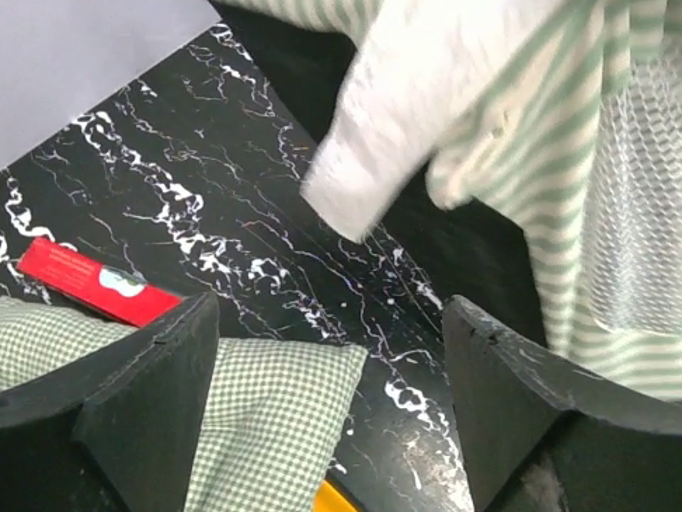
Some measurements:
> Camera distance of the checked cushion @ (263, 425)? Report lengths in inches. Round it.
17 inches
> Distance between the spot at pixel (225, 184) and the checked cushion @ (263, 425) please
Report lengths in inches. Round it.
12 inches
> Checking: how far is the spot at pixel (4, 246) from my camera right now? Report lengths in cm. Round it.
60 centimetres
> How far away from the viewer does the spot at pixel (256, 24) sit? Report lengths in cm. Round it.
42 centimetres
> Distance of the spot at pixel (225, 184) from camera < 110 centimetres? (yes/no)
Yes
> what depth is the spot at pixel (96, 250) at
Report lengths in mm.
600 millimetres
